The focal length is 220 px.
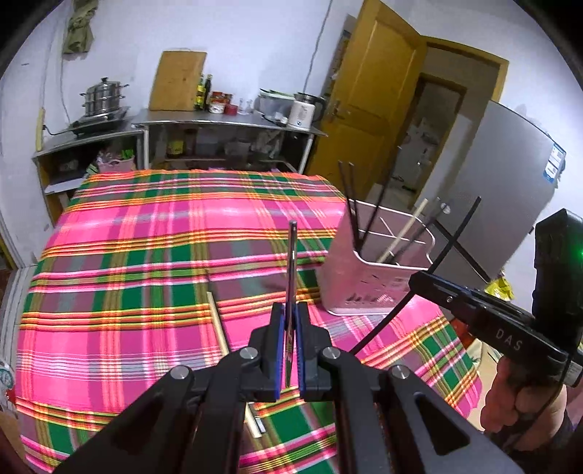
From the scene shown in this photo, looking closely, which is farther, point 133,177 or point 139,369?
point 133,177

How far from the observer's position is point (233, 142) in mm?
1431

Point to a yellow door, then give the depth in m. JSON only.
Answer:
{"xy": [375, 91], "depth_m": 1.293}

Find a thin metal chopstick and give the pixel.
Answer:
(292, 263)

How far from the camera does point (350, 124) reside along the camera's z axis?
1442 mm

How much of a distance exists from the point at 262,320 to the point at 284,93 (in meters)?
1.511

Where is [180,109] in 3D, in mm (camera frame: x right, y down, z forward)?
(-700, -916, 1125)

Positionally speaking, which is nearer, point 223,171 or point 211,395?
point 211,395

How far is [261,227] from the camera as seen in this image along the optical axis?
1.388 ft

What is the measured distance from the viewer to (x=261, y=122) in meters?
1.189

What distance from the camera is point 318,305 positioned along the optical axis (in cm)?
32.7

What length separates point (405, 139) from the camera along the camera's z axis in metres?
2.878

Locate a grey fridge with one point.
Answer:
[503, 190]

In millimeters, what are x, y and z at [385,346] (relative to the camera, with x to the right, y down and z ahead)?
(146, 143, 293)

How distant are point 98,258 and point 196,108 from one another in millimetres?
1355

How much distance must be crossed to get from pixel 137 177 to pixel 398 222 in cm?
59.8

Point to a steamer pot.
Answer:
(104, 97)

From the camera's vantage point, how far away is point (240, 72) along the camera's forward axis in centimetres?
116.2

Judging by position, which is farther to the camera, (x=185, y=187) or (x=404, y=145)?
(x=404, y=145)

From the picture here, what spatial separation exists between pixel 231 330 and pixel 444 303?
0.233 meters

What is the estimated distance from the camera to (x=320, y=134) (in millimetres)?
1286

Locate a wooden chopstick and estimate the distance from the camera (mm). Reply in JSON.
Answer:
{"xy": [219, 325], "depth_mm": 260}
